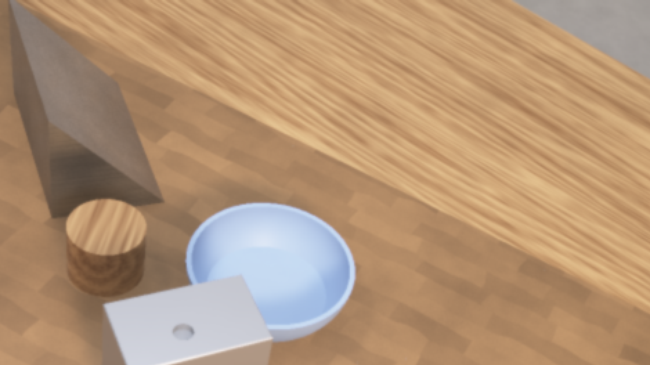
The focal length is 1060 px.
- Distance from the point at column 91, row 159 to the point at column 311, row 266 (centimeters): 13
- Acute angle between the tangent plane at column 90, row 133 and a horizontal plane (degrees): 49
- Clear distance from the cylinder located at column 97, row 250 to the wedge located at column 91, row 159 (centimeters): 2
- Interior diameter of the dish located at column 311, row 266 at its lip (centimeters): 8
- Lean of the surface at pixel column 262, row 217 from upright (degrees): 15
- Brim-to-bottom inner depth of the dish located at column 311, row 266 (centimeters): 2
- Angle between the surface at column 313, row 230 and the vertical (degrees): 13
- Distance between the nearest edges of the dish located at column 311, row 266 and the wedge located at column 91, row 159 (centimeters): 5
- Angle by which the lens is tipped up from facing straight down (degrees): 47
